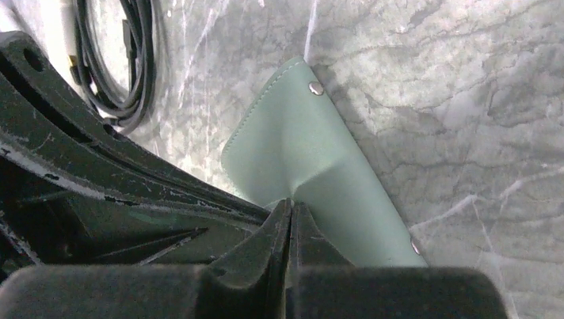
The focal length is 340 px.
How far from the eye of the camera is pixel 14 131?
93 mm

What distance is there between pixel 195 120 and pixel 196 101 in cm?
1.5

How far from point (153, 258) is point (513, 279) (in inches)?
4.98

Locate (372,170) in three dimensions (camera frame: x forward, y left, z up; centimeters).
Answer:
(13.3, -3.6, -0.4)

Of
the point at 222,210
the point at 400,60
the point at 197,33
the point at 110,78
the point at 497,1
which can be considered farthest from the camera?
the point at 110,78

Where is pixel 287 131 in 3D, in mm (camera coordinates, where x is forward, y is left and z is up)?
(146, -2, 12)

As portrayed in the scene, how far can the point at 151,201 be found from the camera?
119 millimetres

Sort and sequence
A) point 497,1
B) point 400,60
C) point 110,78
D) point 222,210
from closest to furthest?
point 497,1
point 400,60
point 222,210
point 110,78

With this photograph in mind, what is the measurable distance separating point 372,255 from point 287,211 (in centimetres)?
3.9

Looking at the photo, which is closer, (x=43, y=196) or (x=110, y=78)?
(x=43, y=196)

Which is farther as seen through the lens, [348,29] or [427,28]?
[348,29]

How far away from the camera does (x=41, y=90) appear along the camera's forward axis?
0.111 metres

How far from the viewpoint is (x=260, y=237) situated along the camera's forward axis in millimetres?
99

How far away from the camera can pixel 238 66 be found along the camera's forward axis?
0.186 meters

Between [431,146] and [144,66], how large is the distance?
0.207 meters

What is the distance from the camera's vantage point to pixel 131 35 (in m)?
0.260

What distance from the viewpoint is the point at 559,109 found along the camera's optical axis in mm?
86

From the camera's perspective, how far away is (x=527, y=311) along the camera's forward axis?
103 mm

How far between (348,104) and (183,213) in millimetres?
76

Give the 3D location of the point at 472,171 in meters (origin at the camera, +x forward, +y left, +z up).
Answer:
(0.106, -0.062, -0.004)

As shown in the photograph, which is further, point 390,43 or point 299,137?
point 299,137

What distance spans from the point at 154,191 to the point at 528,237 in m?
0.122

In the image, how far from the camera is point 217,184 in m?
0.235
